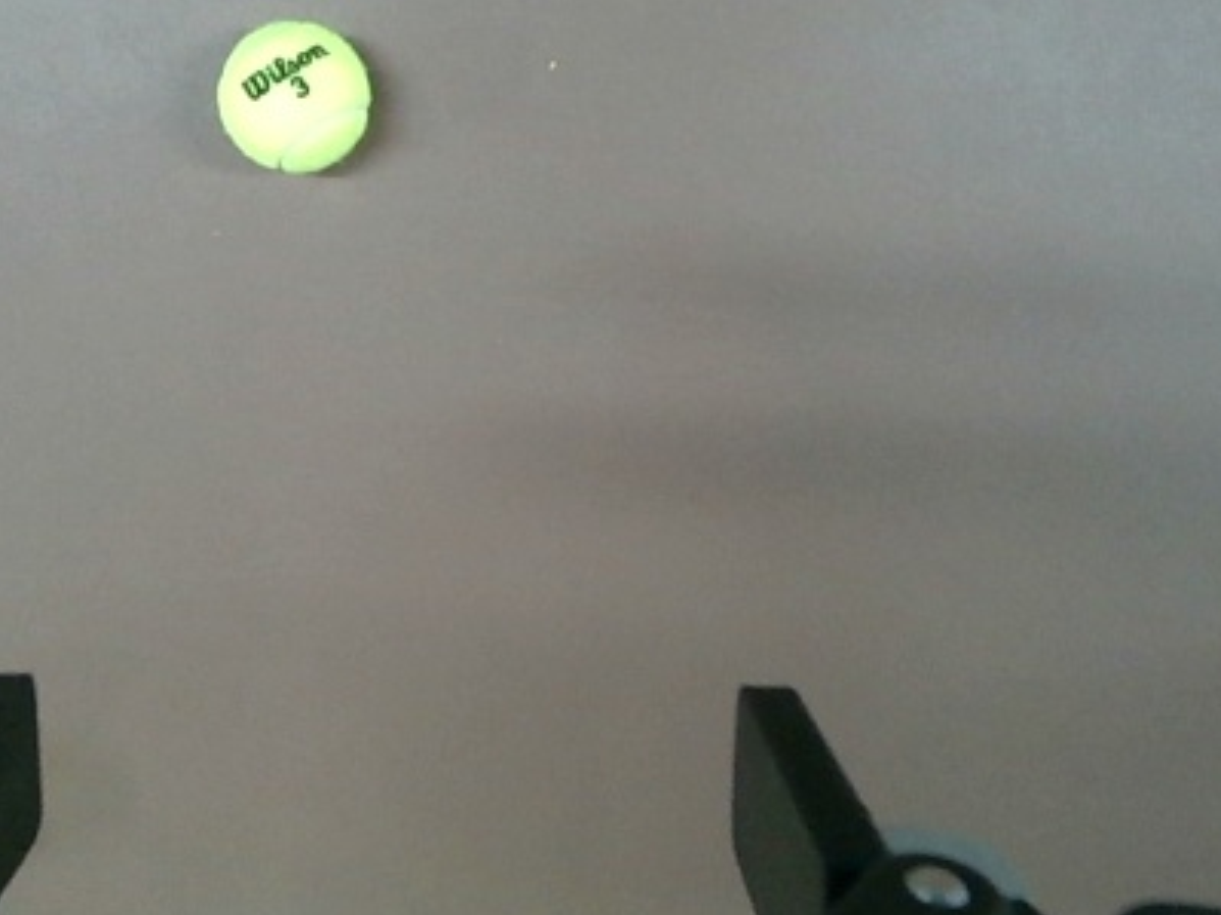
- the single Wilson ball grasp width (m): 0.07
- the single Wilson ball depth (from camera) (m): 0.52
